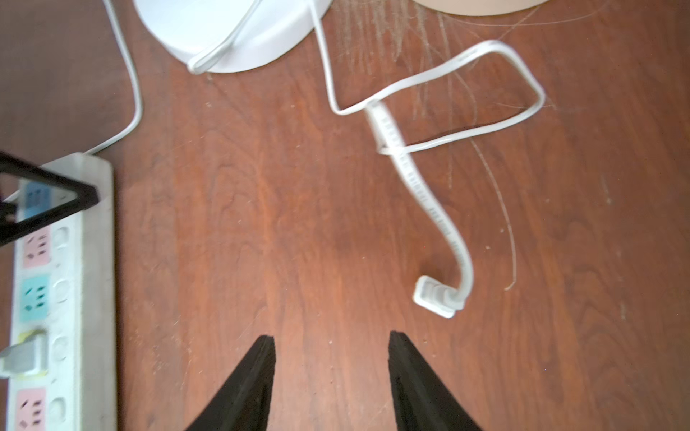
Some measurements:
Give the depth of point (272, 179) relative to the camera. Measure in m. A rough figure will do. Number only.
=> 0.22
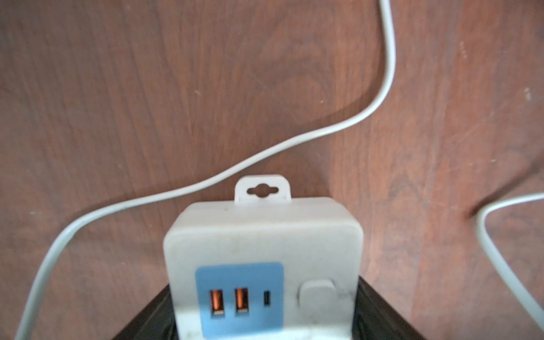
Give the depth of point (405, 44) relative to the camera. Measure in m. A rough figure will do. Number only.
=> 0.08
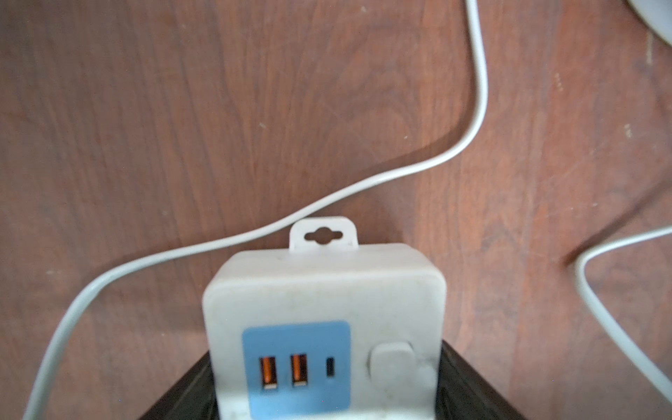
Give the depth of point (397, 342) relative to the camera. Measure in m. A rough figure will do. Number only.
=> 0.07
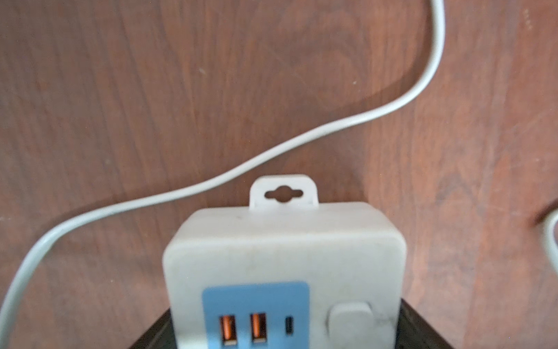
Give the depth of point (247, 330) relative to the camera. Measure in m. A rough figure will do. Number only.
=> 0.07
